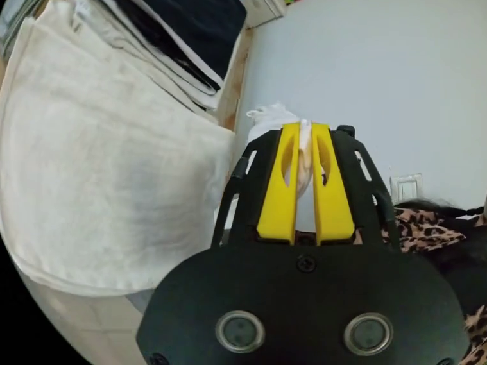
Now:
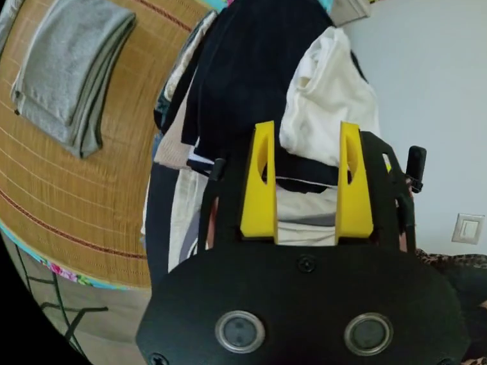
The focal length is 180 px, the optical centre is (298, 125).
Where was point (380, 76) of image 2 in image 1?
[291, 63]
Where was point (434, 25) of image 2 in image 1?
[342, 16]
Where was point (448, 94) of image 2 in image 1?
[355, 67]
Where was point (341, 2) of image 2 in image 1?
[258, 2]
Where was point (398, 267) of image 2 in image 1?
on the gripper
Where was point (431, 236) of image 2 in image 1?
hidden
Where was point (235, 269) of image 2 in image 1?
on the gripper
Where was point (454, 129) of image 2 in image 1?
[365, 96]
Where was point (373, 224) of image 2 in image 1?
on the gripper
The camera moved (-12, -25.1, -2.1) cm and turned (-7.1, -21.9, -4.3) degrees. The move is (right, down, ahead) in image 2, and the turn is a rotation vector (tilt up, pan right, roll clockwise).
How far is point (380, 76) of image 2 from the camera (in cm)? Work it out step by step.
Match in image 1: (291, 63)
Lens distortion: too large to triangulate
Estimated depth ≈ 115.5 cm
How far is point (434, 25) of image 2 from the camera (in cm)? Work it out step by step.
Match in image 1: (342, 16)
Lens distortion: too large to triangulate
Estimated depth ≈ 91.5 cm
